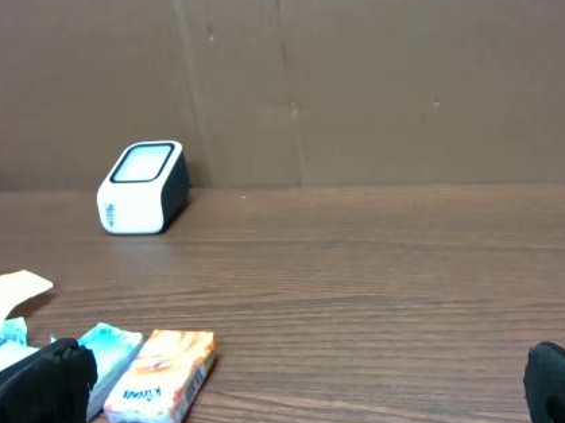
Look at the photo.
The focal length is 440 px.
Q: sideways offset the packet at column 151, row 398 vs gripper
Use a full sentence.
A: Centering the tool tip on the packet at column 151, row 398 calls for a sideways translation of 111 millimetres to the left.
Q: In the direction the gripper is pointing, how far off is the packet at column 151, row 398? Use a full sentence.
A: Counting only the direction the gripper points, the packet at column 151, row 398 is ahead of the jaw tips by 137 millimetres.
Q: in the cam frame, jaws up or down toward the packet at column 151, row 398
Use a full sentence.
A: In this camera frame, the fingers aim at the packet at column 151, row 398 once they move down.
